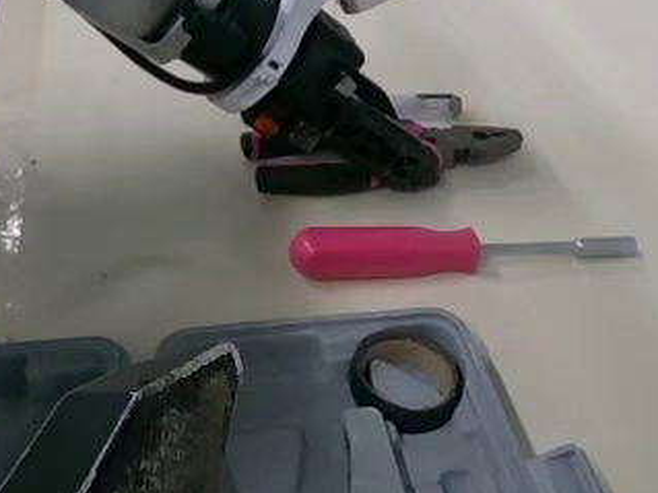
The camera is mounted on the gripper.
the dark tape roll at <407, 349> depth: 324 millimetres
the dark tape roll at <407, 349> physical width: 45 millimetres
